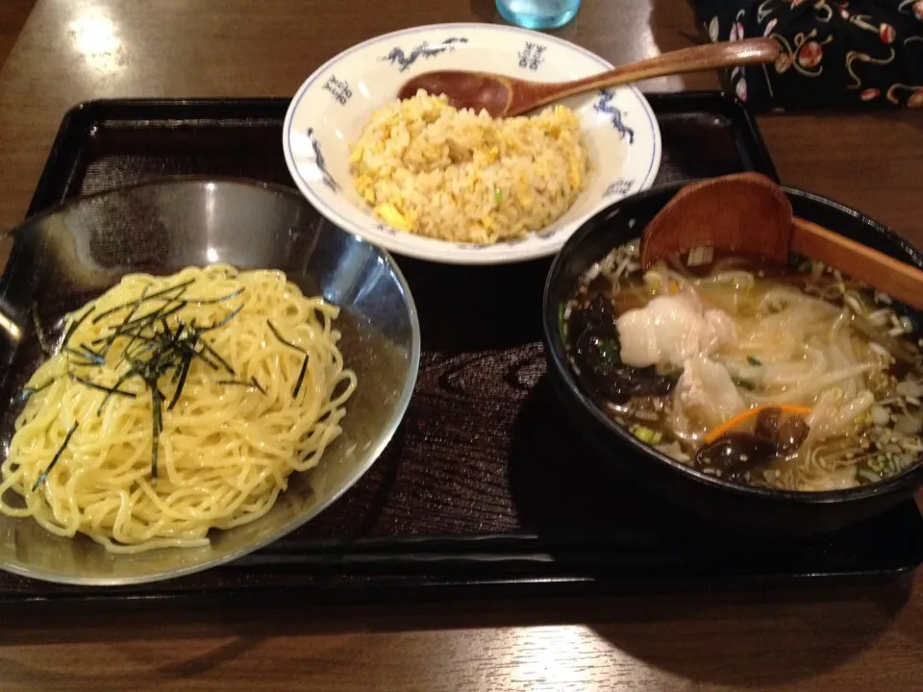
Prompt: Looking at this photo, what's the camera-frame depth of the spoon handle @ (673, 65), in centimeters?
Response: 55.5 centimeters.

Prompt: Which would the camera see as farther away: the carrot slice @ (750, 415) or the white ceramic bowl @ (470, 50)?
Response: The white ceramic bowl.

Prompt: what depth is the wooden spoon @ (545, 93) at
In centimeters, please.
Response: 56.7 centimeters.

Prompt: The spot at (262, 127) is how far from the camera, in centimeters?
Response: 57.7 centimeters.

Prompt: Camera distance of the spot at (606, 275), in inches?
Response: 17.7 inches.

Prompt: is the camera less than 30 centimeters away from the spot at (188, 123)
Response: No.

